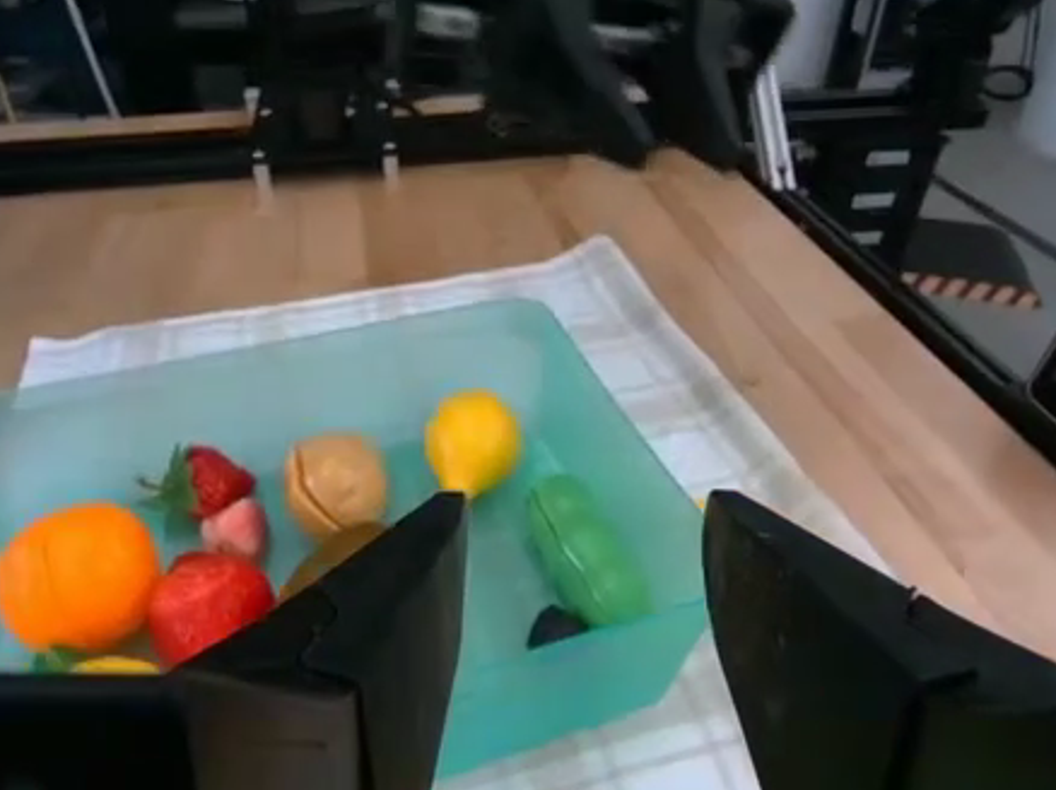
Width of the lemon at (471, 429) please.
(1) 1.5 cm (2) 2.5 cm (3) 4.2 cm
3
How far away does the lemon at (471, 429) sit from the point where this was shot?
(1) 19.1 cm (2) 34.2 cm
2
